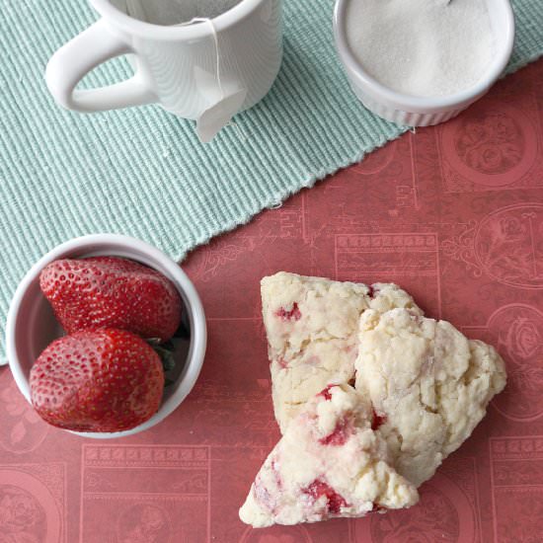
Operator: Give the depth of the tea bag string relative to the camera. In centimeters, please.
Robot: Around 51.0 cm.
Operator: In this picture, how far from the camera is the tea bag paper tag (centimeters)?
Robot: Around 55.6 cm.
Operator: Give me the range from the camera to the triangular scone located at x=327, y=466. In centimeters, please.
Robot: Around 52.2 cm.
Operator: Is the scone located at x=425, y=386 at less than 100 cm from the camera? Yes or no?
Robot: Yes.
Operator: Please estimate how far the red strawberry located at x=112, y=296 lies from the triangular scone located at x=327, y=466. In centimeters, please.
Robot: Around 11.8 cm.
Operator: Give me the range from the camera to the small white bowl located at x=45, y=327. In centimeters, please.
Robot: Around 54.5 cm.
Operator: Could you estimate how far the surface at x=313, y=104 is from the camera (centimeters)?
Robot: Around 60.0 cm.
